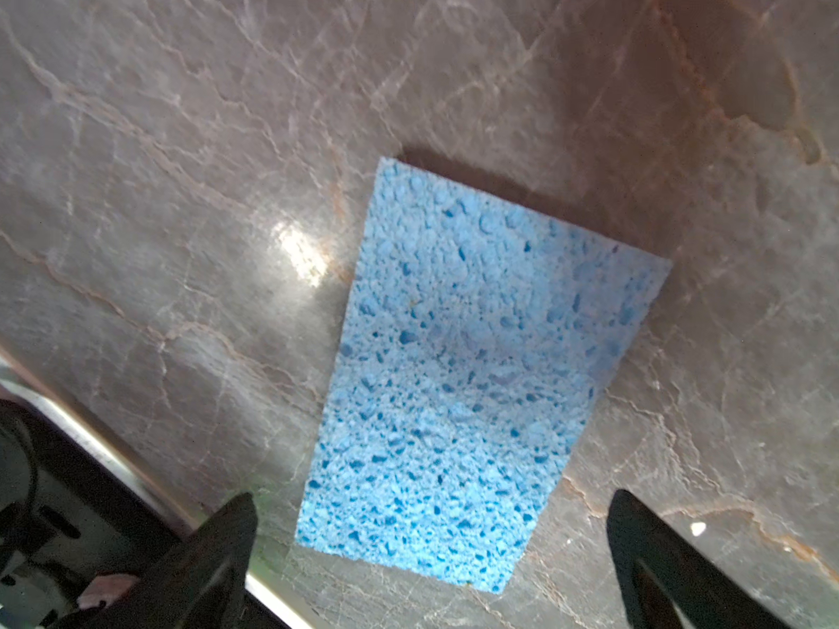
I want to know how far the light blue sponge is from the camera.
10.0 centimeters
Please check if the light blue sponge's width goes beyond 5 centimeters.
yes
